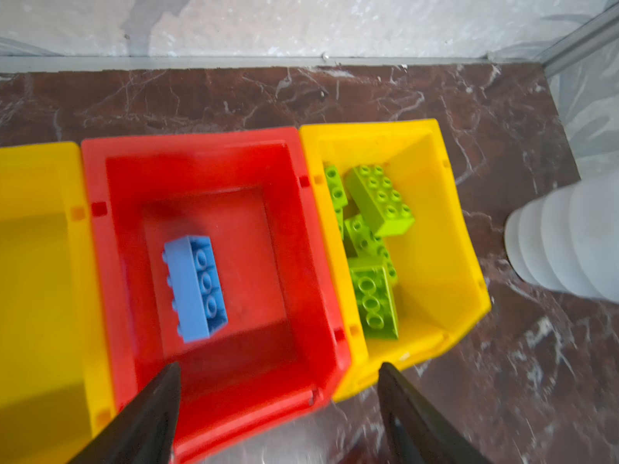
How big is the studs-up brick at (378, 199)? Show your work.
True size ≈ 6.7 cm
Endpoints: (359, 166), (399, 234)
Size in the image = √((399 - 359)² + (234 - 166)²) = 79 px
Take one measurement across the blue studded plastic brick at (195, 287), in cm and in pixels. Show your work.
True size ≈ 3.2 cm
Endpoints: (173, 292), (219, 282)
Size in the image = √((219 - 173)² + (292 - 282)²) = 47 px
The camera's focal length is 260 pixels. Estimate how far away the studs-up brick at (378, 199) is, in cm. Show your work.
Depth = focal length · true size / size in the image = 260 · 6.7 / 79 = 22.1 cm
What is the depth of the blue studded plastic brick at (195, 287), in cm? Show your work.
Depth = focal length · true size / size in the image = 260 · 3.2 / 47 = 17.7 cm
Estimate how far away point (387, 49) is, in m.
0.325
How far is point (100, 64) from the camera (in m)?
0.220
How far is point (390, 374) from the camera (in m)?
0.085
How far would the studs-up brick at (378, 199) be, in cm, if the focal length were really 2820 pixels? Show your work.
Depth = focal length · true size / size in the image = 2820 · 6.7 / 79 = 239.2 cm
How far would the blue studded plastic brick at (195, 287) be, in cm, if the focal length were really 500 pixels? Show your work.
Depth = focal length · true size / size in the image = 500 · 3.2 / 47 = 34.0 cm
